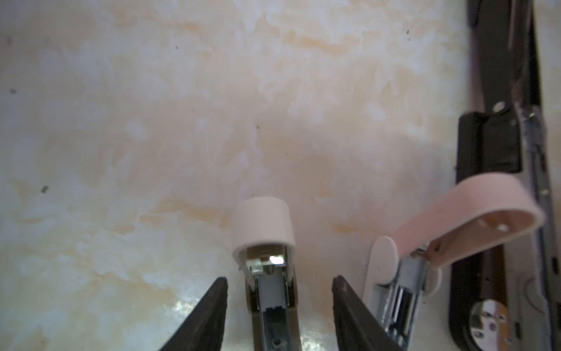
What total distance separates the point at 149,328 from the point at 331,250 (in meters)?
0.121

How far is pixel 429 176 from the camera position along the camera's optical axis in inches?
5.57

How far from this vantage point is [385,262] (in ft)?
0.372

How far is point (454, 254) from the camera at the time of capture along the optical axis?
0.097 m

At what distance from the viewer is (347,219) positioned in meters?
0.134

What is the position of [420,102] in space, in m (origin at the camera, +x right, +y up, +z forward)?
(0.108, 0.052, 0.151)

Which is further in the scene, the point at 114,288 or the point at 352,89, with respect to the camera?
the point at 352,89

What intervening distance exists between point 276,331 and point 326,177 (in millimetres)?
91

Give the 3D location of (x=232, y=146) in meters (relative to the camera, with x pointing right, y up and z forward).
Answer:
(-0.033, 0.019, 0.139)

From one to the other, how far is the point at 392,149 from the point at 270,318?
0.132 metres

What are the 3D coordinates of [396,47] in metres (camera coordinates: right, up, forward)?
(0.094, 0.097, 0.158)

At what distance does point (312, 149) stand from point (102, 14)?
18.8cm

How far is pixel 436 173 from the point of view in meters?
0.142

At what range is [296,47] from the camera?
15.4 centimetres

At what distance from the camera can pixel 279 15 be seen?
15.8cm

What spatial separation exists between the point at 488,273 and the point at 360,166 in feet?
0.316

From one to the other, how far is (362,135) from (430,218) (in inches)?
2.75

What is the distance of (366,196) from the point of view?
0.451ft

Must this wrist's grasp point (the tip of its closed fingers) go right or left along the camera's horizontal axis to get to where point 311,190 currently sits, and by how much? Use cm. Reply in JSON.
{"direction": "right", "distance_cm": 2.4}

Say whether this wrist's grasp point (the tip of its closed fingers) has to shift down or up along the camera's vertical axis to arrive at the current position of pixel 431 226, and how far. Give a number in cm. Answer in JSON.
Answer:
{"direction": "up", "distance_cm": 2.8}

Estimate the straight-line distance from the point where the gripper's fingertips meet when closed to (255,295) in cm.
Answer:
1.9

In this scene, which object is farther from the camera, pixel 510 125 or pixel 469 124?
pixel 469 124

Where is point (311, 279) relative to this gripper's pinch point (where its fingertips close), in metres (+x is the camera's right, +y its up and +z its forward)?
(0.022, -0.012, 0.033)

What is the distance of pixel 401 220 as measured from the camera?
5.35 inches
